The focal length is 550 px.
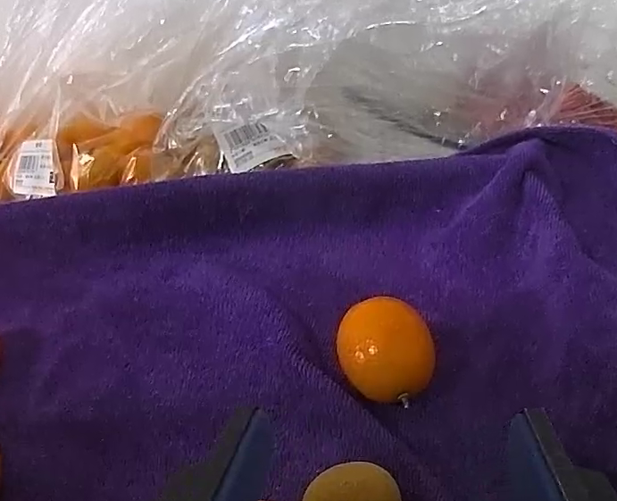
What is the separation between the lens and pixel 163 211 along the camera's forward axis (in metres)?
0.262

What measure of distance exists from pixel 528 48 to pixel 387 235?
11.2 cm

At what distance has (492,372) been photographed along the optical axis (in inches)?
7.16

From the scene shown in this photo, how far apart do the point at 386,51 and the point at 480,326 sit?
0.458 ft

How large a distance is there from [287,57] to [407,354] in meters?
0.172

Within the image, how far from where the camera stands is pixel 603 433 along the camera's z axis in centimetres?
13.0

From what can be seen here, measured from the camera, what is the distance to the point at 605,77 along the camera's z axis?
0.289 m

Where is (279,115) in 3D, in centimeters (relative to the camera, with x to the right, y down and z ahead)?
(-1.6, -7.0, 28.0)

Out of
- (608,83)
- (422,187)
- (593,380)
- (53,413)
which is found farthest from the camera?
(608,83)

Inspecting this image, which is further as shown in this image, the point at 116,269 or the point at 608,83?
the point at 608,83

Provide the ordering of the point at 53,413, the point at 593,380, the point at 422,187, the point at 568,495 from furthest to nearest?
the point at 422,187, the point at 53,413, the point at 593,380, the point at 568,495

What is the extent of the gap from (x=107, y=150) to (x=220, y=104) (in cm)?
8.4

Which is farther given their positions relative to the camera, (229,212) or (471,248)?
(229,212)

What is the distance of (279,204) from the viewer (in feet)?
0.839

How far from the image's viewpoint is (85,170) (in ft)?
1.018

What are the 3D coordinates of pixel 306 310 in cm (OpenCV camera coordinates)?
(-0.1, 2.4, 22.0)

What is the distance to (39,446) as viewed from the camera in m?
0.179

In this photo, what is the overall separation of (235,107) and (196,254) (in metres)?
0.083

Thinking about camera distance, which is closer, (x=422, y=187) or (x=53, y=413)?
(x=53, y=413)

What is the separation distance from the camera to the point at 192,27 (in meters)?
0.319

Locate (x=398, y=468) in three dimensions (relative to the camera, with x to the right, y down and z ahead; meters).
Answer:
(0.025, 0.064, 0.150)

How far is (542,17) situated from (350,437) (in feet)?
0.635

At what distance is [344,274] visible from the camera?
23.4 centimetres
